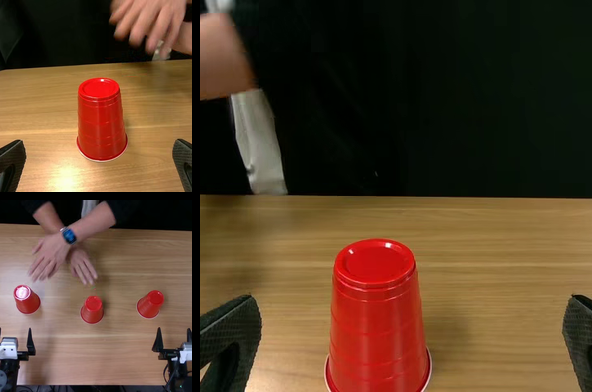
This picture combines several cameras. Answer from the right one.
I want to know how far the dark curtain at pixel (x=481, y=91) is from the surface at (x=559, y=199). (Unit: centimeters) 30.5
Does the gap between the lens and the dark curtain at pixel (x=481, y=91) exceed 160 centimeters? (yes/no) no
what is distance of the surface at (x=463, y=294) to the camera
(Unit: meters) 0.374
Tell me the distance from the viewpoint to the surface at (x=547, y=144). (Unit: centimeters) 81.3
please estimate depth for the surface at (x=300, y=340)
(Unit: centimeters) 31.7
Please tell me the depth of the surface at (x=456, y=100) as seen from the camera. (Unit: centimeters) 73.0
